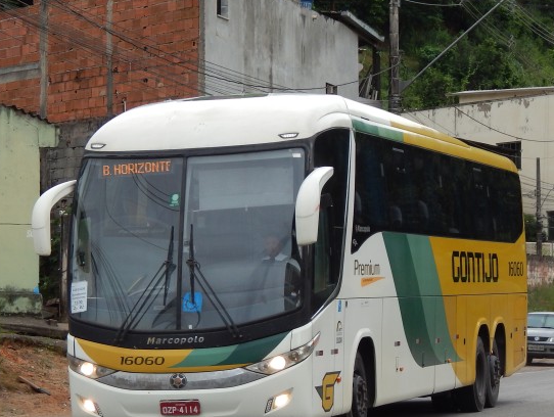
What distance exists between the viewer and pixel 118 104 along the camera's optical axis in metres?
38.6

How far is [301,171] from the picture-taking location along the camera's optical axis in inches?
479

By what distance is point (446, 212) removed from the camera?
664 inches

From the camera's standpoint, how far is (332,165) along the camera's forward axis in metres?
12.8

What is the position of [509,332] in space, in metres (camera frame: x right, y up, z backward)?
(3.65, -1.95, -20.09)

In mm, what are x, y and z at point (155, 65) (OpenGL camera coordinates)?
(-3556, 4185, -37592)

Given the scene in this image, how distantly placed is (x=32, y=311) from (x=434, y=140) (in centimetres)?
1164

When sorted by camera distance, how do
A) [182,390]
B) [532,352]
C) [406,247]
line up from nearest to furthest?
[182,390]
[406,247]
[532,352]

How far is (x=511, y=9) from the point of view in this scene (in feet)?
236

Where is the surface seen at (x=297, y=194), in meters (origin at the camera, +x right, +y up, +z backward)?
(0.19, 0.13, -11.71)

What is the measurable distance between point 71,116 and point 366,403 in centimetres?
2729

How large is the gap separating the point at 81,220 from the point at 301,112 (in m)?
2.42

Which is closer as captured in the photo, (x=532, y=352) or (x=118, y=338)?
(x=118, y=338)

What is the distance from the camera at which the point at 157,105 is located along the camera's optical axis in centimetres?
1334

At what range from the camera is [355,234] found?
13247 mm

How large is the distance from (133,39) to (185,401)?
27879 mm

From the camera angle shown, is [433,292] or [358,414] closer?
[358,414]

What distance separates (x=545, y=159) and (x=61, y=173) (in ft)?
119

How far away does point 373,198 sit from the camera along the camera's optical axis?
1401cm

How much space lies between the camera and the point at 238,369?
38.2ft

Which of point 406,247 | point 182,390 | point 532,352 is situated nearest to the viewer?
point 182,390

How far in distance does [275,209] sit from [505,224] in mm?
8716

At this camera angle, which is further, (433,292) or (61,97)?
(61,97)
